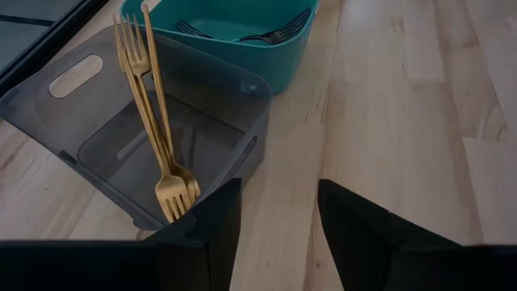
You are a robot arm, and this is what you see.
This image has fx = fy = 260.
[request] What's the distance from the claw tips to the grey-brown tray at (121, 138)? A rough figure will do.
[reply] The grey-brown tray at (121, 138) sits 23 centimeters from the gripper's fingertips.
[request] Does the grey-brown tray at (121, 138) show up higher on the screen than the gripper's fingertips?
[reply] Yes.
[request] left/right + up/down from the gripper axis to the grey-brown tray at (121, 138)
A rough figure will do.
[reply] In gripper coordinates, pointing the fingers straight at the grey-brown tray at (121, 138) calls for a shift of 16 centimeters to the left and 3 centimeters down.
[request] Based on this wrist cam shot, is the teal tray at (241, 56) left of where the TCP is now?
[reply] yes
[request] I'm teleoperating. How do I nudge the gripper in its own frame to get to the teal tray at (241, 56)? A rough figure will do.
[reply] Using the gripper's own axes, the move from the fingertips to the teal tray at (241, 56) is 3 centimeters to the left, 5 centimeters up and 16 centimeters forward.
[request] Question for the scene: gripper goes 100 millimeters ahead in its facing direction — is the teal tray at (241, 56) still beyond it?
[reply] yes
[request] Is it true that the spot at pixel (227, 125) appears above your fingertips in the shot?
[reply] Yes.
